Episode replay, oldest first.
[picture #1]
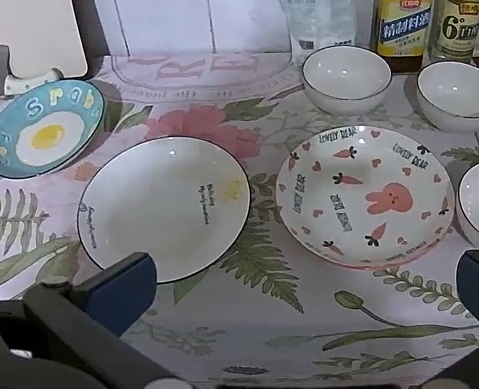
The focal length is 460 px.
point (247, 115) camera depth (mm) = 639
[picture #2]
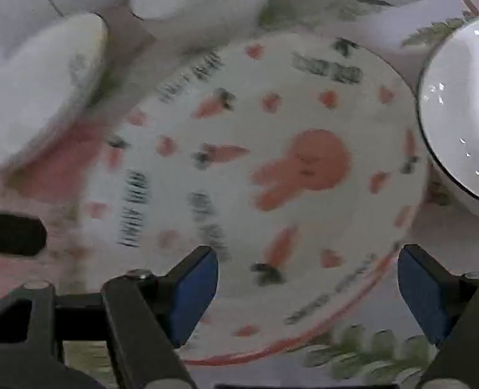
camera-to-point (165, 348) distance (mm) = 72
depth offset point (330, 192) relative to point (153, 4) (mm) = -103
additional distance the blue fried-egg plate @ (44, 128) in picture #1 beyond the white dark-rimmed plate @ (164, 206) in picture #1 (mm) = 121
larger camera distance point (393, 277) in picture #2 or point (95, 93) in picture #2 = point (95, 93) in picture #2
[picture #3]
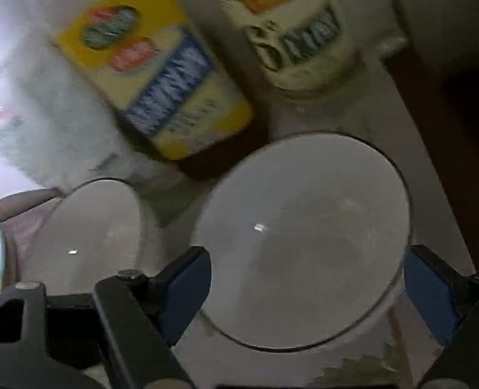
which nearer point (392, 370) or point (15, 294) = point (15, 294)
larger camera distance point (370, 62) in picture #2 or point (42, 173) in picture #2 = point (42, 173) in picture #2
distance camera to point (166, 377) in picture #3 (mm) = 63
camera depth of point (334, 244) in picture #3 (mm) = 231
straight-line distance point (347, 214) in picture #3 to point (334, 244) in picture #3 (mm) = 16
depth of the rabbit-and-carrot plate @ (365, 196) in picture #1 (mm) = 535
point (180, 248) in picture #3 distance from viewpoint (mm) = 327
